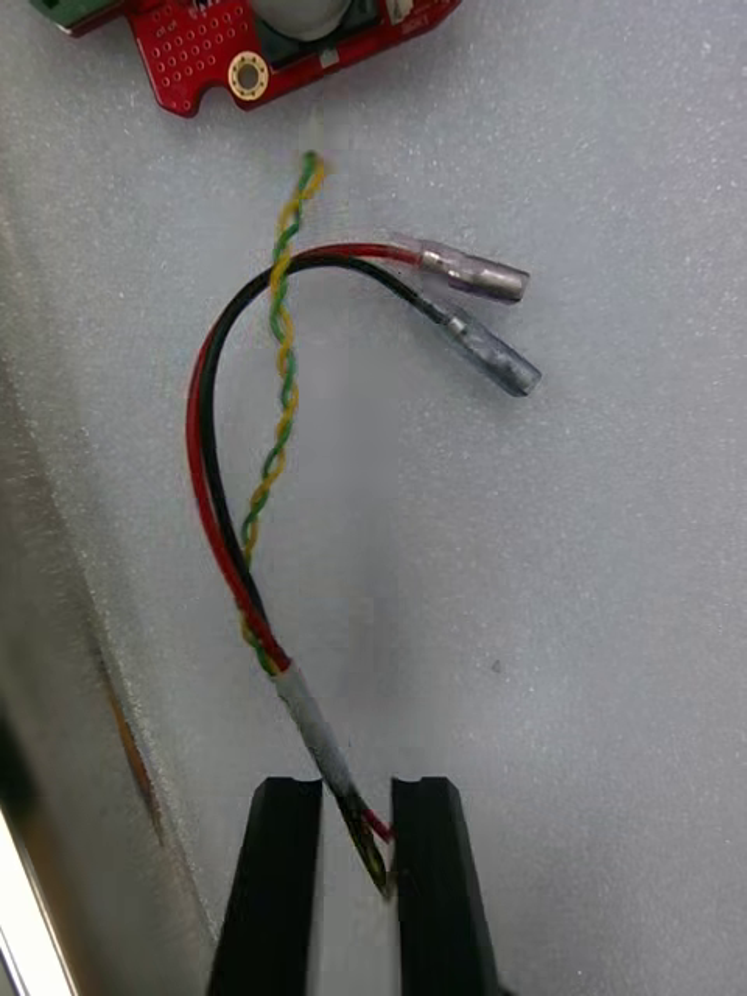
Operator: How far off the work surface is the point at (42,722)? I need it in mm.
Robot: ~15 mm
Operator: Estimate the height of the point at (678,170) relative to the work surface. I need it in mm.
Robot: ~0 mm
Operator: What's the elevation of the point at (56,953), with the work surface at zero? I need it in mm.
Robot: ~26 mm
